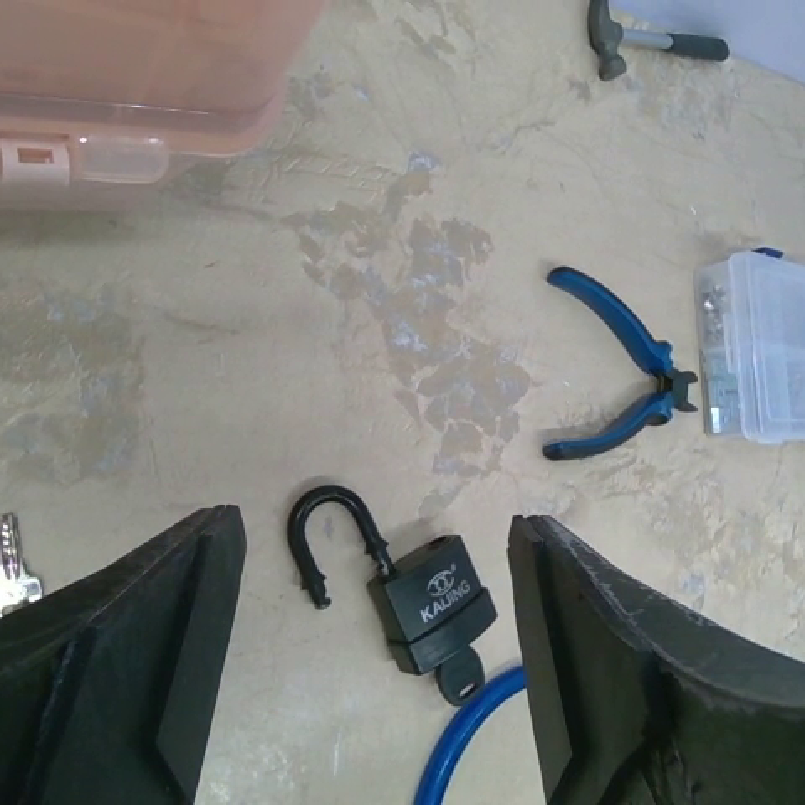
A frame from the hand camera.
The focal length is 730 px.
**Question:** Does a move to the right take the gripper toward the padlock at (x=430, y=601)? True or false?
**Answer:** True

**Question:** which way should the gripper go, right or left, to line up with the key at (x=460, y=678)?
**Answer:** Right

